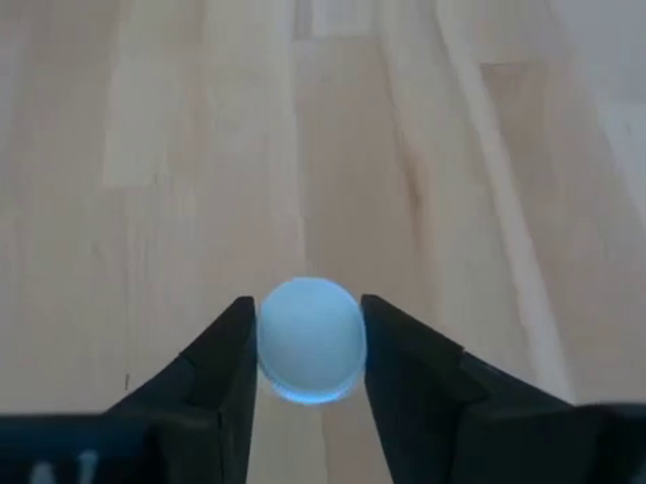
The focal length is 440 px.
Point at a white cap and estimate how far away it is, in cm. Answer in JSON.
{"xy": [312, 346], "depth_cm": 9.8}
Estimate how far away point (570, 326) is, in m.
0.170
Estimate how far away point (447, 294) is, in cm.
17.8
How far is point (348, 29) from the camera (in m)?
0.235
